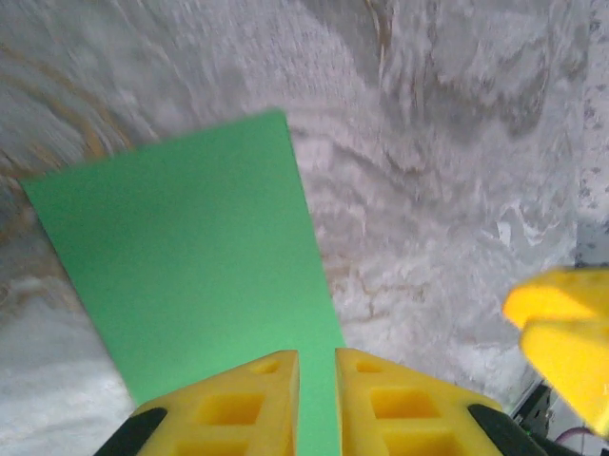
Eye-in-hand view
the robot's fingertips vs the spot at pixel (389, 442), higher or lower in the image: Higher
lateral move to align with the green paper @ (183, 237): Left by 5 cm
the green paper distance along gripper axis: 5 cm
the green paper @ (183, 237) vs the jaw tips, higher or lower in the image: Higher
